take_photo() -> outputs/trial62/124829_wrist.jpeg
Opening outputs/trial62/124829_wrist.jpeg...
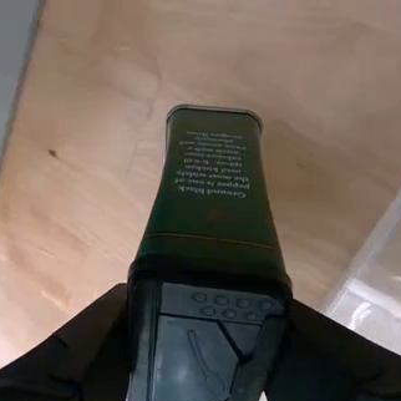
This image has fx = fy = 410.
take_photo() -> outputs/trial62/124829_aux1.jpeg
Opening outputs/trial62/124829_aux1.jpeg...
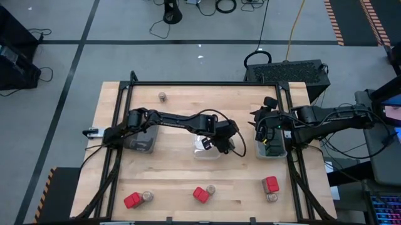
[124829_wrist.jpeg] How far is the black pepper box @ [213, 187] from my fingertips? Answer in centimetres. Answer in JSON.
{"answer_cm": 3.4}
